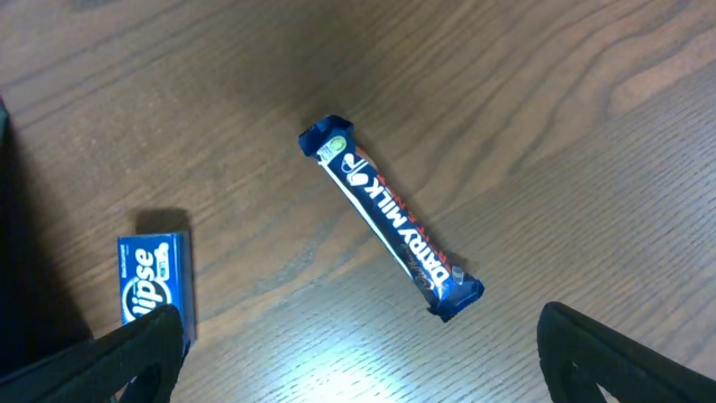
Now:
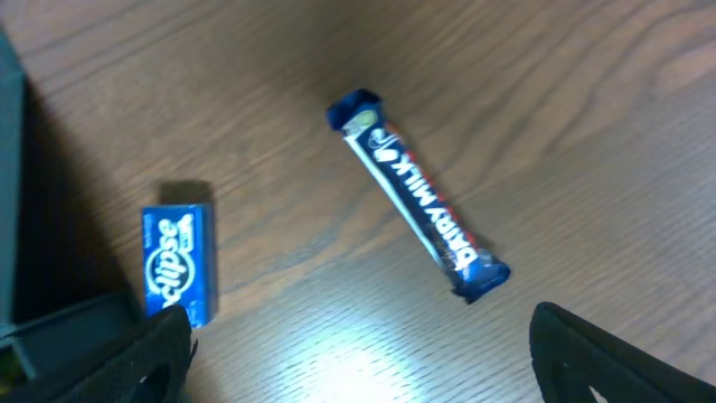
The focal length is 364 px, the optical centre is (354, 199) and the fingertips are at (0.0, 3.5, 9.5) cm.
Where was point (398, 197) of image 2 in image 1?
[371, 220]
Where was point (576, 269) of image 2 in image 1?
[547, 282]
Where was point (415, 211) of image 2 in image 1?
[388, 232]
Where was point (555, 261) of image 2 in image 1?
[527, 276]
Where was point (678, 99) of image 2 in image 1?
[633, 117]
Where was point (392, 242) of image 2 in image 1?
[369, 262]
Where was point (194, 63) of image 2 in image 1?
[168, 93]
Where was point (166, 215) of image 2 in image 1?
[141, 245]
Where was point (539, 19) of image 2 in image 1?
[500, 45]
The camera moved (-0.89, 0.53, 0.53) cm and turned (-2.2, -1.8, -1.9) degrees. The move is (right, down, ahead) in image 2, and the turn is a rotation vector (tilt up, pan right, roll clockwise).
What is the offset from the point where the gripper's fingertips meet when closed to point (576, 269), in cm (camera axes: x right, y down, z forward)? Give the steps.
Same point in image 1: (547, 282)
Lens distortion: small
Without the rotation = (547, 282) rotated by (2.2, 1.8, 1.9) degrees = (558, 275)
Disparity in x = 558 - 576 = -18 px
Pixels from centre = 558 - 354 = 204 px
Depth = (focal length × move right - pixels from centre × move ahead) / disparity = (364 × (-0.89) - 204 × 0.53) / (-18) = (-323.96 - 108.12) / (-18) = -432.08 / (-18) = 24.0 cm
Right of the camera ≈ 14.8 cm
Down from the camera ≈ 4.6 cm
From the fingertips = (right, down, depth) - fingertips = (14.8, 4.6, 24.0) - (0.0, 3.5, 9.5) = (14.8, 1.1, 14.5) cm
Between the fingers? no
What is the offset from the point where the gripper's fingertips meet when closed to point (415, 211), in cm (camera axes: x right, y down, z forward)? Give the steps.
Same point in image 1: (388, 232)
Lens distortion: small
Without the rotation = (388, 232) rotated by (2.2, 1.8, 1.9) degrees = (399, 219)
Disparity in x = 399 - 415 = -16 px
Pixels from centre = 399 - 354 = 45 px
Depth = (focal length × move right - pixels from centre × move ahead) / disparity = (364 × (-0.89) - 45 × 0.53) / (-16) = (-323.96 - 23.85) / (-16) = -347.81 / (-16) = 21.7 cm
Right of the camera = (x - centre x) × depth / focal length = (415 - 354) × 21.7 / 364 = 3.6 cm
Down from the camera = (y - centre y) × depth / focal length = (211 - 199) × 21.7 / 364 = 0.7 cm
From the fingertips = (right, down, depth) - fingertips = (3.6, 0.7, 21.7) - (0.0, 3.5, 9.5) = (3.6, -2.8, 12.2) cm
Between the fingers? no
